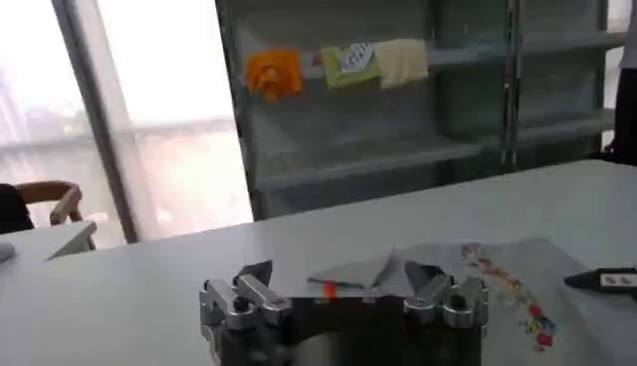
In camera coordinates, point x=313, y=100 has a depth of 4.9 feet.
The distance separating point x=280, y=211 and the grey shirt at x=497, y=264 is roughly 4.1 feet.
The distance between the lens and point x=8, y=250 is 2.0 feet.
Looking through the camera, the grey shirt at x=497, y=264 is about 1.2 feet away.
